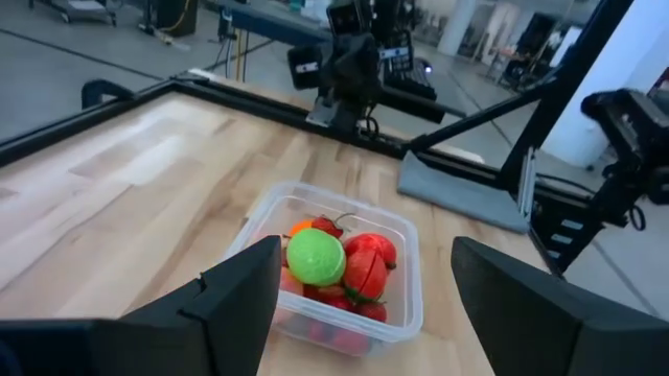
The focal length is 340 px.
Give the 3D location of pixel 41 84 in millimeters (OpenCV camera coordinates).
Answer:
(-1873, -679, 2117)

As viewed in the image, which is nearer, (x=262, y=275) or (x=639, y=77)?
(x=262, y=275)

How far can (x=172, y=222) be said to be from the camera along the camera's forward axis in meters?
0.38

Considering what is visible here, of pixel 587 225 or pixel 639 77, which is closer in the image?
pixel 587 225

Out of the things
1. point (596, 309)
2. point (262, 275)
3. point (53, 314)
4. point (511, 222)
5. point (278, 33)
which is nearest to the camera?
point (596, 309)

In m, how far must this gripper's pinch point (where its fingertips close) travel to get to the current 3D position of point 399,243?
0.27

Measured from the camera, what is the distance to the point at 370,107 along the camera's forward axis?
27.21 inches

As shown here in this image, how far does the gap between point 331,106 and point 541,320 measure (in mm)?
644

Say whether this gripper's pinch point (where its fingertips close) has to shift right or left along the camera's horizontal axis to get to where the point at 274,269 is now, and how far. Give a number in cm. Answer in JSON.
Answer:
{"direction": "left", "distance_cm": 2.8}

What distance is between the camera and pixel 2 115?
175.0 cm

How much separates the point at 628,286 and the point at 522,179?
190.5 cm

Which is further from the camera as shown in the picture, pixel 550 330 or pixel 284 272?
pixel 284 272

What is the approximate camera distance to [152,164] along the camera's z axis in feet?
1.49

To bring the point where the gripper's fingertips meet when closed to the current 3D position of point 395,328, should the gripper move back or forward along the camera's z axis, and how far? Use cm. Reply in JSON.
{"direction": "forward", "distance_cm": 14.7}

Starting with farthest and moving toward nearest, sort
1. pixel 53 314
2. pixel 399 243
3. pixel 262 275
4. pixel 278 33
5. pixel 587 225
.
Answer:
1. pixel 278 33
2. pixel 587 225
3. pixel 399 243
4. pixel 53 314
5. pixel 262 275

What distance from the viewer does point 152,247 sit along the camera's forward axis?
34.1 cm

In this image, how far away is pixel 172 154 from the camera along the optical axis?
487 millimetres

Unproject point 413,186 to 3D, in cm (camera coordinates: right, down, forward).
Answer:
(12.9, -0.8, 57.7)

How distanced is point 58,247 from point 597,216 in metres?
0.92

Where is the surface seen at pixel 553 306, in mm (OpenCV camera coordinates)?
(41, 22, 63)

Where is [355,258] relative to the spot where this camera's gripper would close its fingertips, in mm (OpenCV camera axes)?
(8, 47, 226)

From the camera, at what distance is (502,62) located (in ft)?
12.35

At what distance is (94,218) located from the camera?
352 millimetres

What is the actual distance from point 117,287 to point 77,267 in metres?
0.04

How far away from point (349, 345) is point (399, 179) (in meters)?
0.35

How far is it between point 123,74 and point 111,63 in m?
0.24

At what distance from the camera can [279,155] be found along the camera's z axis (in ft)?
1.86
